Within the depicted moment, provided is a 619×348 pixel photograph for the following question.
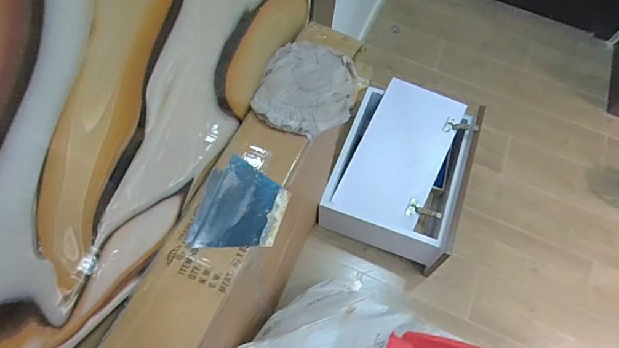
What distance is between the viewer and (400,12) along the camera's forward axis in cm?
208.1

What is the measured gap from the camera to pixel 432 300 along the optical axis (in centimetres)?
137.3

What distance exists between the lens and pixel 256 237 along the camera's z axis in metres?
0.517

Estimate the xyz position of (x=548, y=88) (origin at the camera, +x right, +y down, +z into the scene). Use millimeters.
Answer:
(1159, -416, 1895)

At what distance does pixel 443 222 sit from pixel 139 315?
1.004 metres

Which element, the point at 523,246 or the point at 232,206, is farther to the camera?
the point at 523,246

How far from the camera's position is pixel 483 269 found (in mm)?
1379

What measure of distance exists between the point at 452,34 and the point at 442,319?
151.8 cm

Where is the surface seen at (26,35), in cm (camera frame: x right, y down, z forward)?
(-15.5, -7.6, 21.4)

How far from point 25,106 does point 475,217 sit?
152.9 centimetres

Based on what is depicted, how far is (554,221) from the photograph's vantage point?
156.3 centimetres

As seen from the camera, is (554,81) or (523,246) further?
(554,81)

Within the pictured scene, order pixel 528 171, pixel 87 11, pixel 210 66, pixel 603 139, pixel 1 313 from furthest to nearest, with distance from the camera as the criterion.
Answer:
pixel 603 139, pixel 528 171, pixel 210 66, pixel 1 313, pixel 87 11

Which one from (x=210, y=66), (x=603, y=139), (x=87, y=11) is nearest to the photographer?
(x=87, y=11)

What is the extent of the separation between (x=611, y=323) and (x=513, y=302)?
374mm

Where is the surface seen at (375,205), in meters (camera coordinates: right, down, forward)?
(0.226, 0.108, 1.337)

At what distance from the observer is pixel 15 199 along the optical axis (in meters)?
0.254

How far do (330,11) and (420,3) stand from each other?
4.013 feet

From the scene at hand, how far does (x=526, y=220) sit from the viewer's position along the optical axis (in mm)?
1613

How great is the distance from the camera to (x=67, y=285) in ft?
1.137

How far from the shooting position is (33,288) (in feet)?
1.002

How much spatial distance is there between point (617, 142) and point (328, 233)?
1392mm
